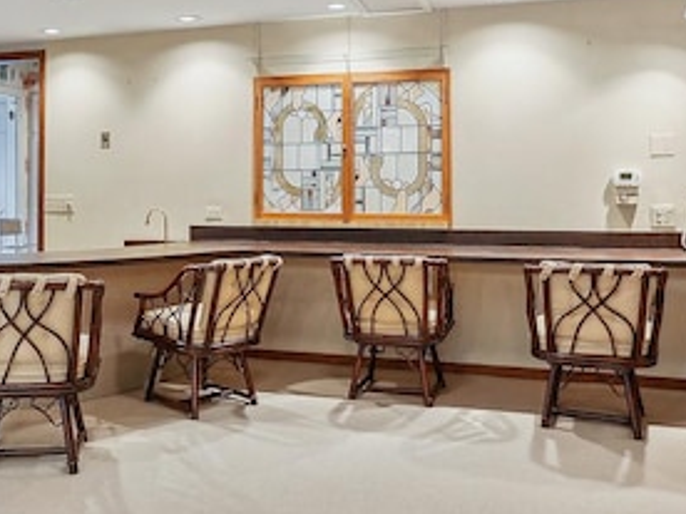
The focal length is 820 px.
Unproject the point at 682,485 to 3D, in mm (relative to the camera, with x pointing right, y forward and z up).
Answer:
(1283, 3470, -871)

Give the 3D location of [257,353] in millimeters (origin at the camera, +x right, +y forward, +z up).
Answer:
(-615, 5740, -667)

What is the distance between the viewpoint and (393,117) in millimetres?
5519

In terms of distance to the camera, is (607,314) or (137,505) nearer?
(137,505)

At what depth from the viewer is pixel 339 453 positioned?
3684 millimetres

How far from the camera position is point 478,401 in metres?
4.69

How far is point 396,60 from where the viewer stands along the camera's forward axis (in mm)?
5485

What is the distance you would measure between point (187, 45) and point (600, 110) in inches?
110

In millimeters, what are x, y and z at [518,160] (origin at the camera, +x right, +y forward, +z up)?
(1085, 5386, 628)

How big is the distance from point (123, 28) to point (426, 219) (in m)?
2.53

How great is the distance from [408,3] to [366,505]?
126 inches

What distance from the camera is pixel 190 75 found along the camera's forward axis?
18.9 feet

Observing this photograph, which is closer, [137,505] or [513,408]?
[137,505]

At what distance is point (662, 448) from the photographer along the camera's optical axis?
13.0 ft

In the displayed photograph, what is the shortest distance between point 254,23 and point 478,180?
1.87 meters

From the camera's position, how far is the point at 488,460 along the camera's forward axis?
12.1 feet

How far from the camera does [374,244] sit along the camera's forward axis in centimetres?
540

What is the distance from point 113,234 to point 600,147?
3.41 metres

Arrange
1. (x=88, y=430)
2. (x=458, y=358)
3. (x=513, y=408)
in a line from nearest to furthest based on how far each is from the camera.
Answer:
(x=88, y=430) < (x=513, y=408) < (x=458, y=358)

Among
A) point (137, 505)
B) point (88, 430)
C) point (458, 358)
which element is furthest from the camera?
point (458, 358)

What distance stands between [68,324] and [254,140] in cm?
281

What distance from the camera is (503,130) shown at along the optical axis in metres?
5.39

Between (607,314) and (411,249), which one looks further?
(411,249)
